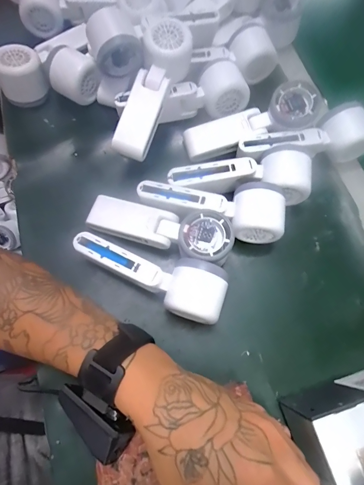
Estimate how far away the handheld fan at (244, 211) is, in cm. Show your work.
Opposite edges: (139, 198), (285, 201)
Physical span ≈ 16.8 cm
Span in the image = sqrt((285 - 139)^2 + (201 - 198)^2) = 146 px
Focal length ≈ 300 px
Distance = focal length * physical span / span in the image = 300 * 16.8 / 146 = 34.5 cm
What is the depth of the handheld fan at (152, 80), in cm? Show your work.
Opposite edges: (176, 19), (134, 159)
Physical span ≈ 17.8 cm
Span in the image = sqrt((176 - 134)^2 + (159 - 19)^2) = 146 px
Distance = focal length * physical span / span in the image = 300 * 17.8 / 146 = 36.6 cm
